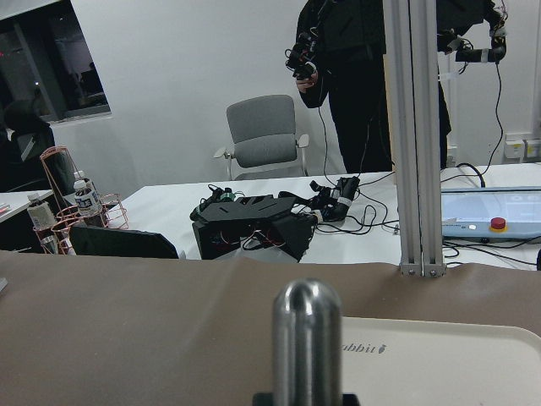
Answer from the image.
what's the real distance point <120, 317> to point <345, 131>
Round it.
44 inches

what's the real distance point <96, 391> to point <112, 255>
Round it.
20 inches

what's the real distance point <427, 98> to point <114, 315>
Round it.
25 inches

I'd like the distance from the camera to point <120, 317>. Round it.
28 inches

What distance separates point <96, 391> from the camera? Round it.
22 inches

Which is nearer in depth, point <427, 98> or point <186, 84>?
Point <427, 98>

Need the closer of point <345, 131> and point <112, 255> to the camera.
Point <112, 255>

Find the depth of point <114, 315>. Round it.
29 inches

